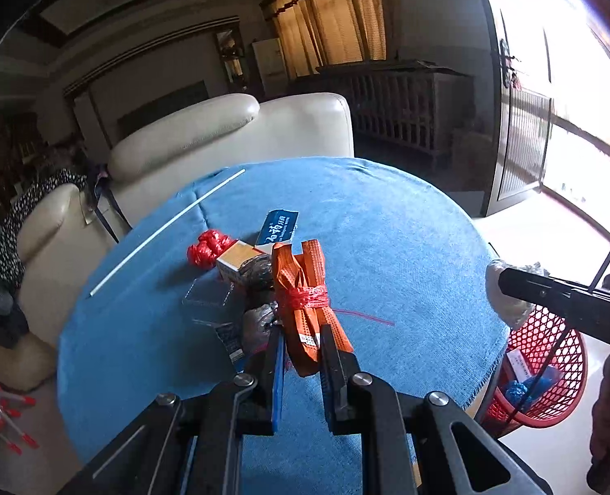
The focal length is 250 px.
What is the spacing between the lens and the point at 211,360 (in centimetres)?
26.7

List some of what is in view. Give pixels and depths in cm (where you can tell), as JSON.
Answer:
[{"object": "small carton", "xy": [237, 263]}, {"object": "blue table", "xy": [401, 249], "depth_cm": 35.9}, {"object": "white rod", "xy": [167, 225], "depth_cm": 57.2}]

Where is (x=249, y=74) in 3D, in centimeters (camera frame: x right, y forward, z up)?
(-96.0, 369.0, 317.5)

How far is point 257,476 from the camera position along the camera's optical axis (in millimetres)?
156

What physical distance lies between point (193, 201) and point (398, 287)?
1.902 ft

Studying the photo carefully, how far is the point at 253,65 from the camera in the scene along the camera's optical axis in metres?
3.54

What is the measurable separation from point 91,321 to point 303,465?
1.546 ft

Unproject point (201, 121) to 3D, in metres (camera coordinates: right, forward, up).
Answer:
(-0.306, 0.645, 0.387)

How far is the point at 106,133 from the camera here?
301.1 cm

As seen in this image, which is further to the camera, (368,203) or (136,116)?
(136,116)

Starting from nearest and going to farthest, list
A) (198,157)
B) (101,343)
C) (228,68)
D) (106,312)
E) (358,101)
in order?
(101,343) → (106,312) → (198,157) → (358,101) → (228,68)

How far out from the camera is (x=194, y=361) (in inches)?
10.55

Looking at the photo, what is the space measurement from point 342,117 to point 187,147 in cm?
56.2

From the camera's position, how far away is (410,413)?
6.2 cm

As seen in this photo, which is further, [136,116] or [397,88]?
[136,116]

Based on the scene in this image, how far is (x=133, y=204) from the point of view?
0.66 m

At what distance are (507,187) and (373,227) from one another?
1.48 metres

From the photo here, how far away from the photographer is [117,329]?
1.068 feet
